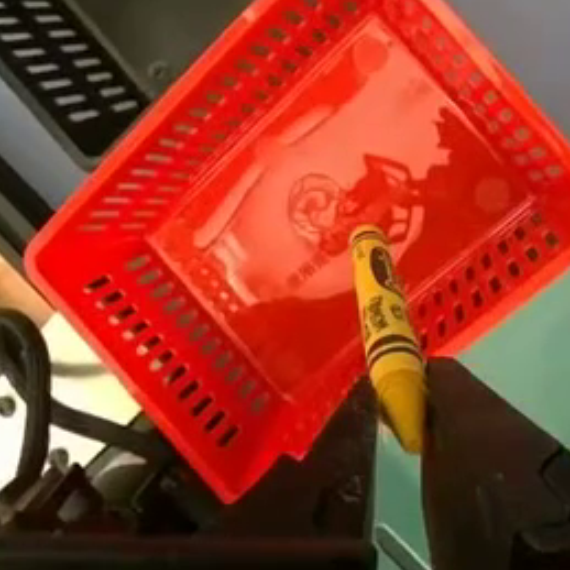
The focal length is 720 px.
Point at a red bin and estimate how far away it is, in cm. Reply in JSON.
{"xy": [249, 247], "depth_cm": 27.3}
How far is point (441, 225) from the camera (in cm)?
25.6
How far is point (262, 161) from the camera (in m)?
0.26
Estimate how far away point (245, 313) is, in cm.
27.9
